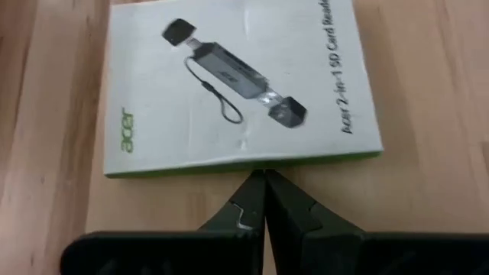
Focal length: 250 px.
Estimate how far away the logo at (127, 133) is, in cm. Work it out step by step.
Actual size ≈ 1.7 cm
Endpoints: (127, 112), (127, 152)
Size in the image = 152 - 112 = 40 px
Distance = focal length · actual size / size in the image = 250 · 1.7 / 40 = 10.6 cm
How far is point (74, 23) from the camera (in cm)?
13.9
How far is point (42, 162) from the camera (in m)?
0.12
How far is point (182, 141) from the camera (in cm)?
10.1
